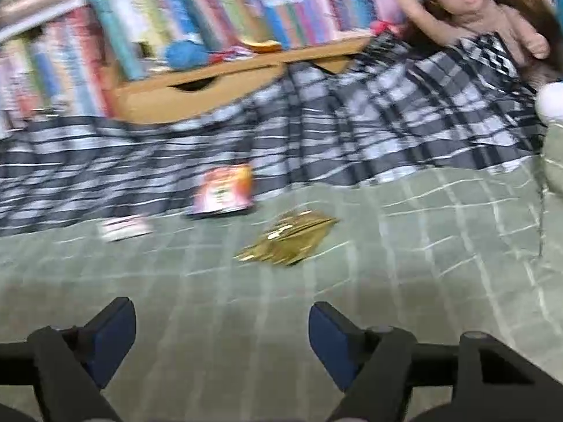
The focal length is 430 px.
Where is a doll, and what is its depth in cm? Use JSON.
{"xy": [471, 3], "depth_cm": 37.8}
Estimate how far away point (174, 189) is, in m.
0.460
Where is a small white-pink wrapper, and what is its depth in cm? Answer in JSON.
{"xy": [123, 228], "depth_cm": 39.3}
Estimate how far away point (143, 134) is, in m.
0.620
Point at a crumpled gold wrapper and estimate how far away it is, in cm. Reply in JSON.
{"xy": [288, 236], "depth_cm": 29.6}
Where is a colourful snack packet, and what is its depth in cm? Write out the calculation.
Pixel: (224, 191)
Edges: (194, 195), (252, 186)
Span in the image = √((252 − 194)² + (195 − 186)²) = 59 px
Actual span ≈ 5.2 cm
Depth = focal length × actual span / span in the image = 430 × 5.2 / 59 = 37.9 cm
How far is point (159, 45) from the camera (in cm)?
63.6
